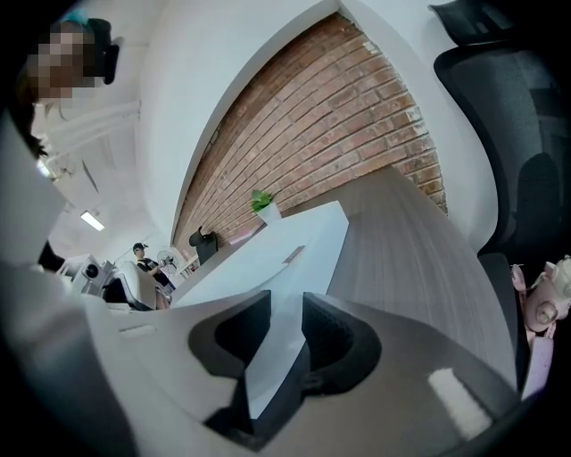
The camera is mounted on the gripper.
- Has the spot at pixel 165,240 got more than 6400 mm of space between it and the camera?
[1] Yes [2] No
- [2]
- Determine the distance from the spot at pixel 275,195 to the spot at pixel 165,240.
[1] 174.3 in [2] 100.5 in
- [1]
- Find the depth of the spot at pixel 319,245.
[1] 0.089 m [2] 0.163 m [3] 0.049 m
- [2]
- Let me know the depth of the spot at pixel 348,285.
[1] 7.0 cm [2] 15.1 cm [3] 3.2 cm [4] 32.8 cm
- [2]
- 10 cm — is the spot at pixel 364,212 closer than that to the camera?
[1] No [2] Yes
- [1]
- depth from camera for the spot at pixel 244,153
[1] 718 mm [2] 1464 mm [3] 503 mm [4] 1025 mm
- [1]
